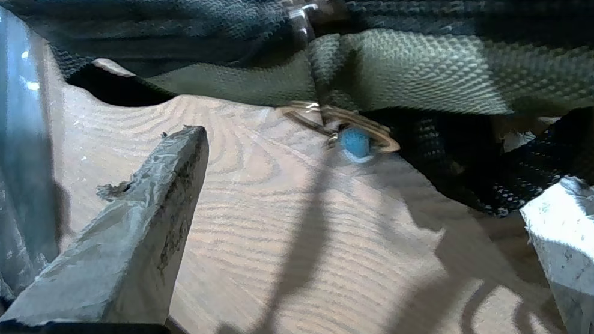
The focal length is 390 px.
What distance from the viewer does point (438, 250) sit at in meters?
0.219

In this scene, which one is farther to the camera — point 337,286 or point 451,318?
point 337,286

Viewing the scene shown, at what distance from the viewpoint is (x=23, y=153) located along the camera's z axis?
1.603ft

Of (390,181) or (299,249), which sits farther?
(299,249)

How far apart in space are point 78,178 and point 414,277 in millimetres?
406

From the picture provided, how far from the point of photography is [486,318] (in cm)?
20.8

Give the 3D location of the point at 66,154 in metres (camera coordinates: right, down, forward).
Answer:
(-0.272, -0.015, 0.477)

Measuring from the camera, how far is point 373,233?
0.794 ft

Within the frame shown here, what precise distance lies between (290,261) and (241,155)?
8.7 centimetres

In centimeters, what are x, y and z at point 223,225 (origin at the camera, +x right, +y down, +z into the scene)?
(-6.0, 4.8, 32.5)

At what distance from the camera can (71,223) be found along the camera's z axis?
50.3 centimetres

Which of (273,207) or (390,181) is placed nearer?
(390,181)

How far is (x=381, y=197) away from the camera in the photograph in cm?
23.5

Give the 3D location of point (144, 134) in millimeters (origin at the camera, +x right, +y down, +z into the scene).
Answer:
(-143, -30, 375)

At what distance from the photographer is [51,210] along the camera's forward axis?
0.517m

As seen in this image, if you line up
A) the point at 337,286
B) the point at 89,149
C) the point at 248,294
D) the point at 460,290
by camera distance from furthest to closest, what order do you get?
1. the point at 89,149
2. the point at 248,294
3. the point at 337,286
4. the point at 460,290

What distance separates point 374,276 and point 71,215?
41.4cm

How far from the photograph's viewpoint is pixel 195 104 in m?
0.327

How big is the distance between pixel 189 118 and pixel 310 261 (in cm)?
15.8

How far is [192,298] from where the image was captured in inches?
14.64

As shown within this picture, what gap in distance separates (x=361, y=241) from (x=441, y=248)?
52 mm

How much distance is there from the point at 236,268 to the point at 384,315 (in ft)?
0.435

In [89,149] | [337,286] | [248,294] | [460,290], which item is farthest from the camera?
[89,149]
